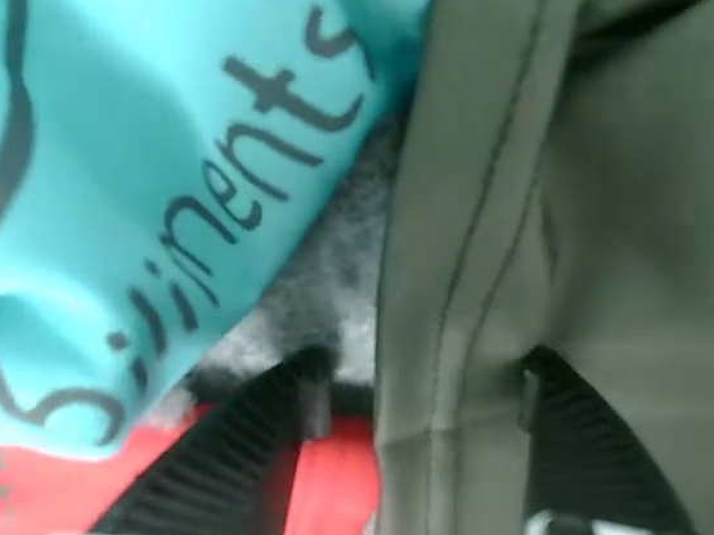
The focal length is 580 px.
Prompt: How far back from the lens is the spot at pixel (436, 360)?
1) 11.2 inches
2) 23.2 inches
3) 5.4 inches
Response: 3

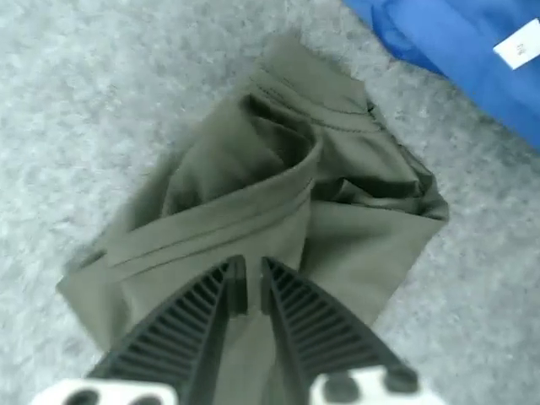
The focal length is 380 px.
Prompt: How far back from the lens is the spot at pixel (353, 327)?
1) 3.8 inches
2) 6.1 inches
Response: 1

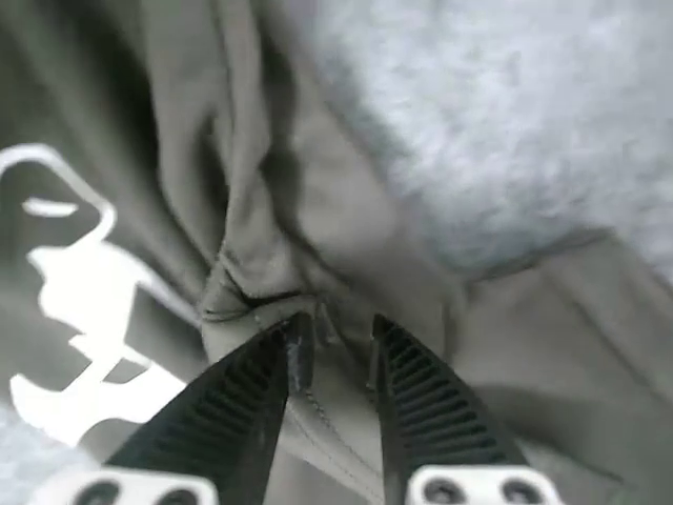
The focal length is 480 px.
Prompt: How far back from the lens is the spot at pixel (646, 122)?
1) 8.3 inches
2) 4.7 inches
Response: 2

